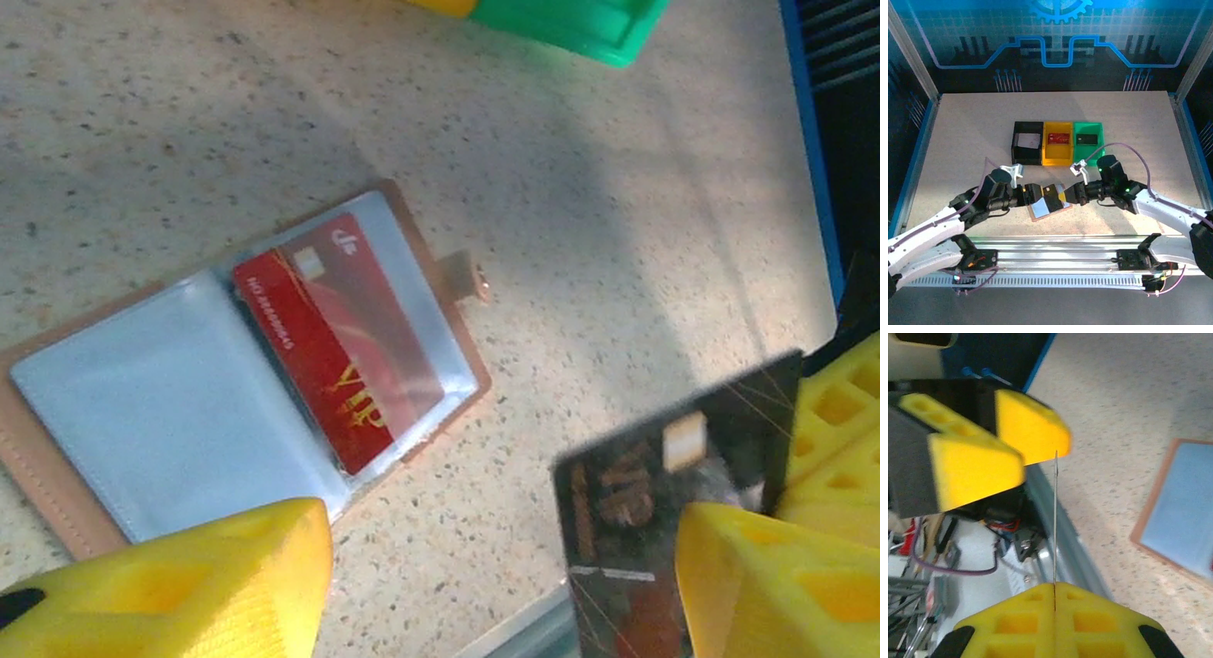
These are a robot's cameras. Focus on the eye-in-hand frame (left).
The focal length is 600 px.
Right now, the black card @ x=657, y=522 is 4 cm from the gripper tips.
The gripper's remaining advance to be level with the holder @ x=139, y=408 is 7 cm.
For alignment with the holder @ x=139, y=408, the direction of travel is left.
